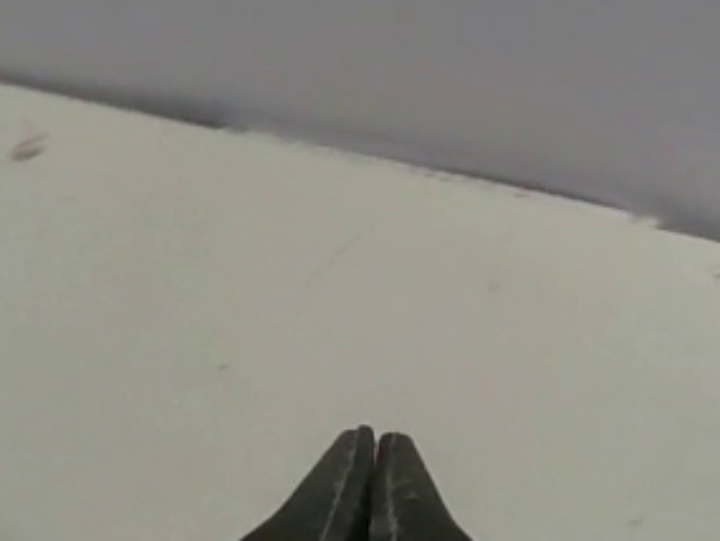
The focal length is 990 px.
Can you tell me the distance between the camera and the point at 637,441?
529 millimetres

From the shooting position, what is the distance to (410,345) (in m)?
0.596

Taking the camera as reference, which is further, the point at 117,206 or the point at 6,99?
the point at 6,99

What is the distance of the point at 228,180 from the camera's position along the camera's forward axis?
2.291 ft

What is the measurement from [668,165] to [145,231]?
35.1 cm

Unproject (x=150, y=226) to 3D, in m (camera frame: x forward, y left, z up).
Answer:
(0.695, 0.144, 0.029)

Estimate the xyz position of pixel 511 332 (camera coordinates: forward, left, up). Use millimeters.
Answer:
(583, -90, -37)

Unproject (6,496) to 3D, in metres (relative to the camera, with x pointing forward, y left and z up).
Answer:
(0.611, 0.217, -0.140)

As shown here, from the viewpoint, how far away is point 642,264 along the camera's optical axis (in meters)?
0.586

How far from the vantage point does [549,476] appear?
53.2cm

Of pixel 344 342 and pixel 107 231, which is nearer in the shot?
pixel 344 342

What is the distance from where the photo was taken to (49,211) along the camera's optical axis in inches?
28.58

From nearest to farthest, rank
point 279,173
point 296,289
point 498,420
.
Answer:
point 498,420
point 296,289
point 279,173

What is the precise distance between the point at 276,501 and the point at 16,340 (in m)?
0.606

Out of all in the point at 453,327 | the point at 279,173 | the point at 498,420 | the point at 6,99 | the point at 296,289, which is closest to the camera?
the point at 498,420

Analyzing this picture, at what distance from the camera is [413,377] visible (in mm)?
584

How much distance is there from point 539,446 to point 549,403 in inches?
1.04

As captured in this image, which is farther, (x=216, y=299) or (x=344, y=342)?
(x=216, y=299)

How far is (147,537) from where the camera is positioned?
1.879 feet

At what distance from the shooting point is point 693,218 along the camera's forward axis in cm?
58.4

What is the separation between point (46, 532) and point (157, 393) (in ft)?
0.345

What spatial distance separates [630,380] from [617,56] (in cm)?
17.8

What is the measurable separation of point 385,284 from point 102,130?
0.886ft
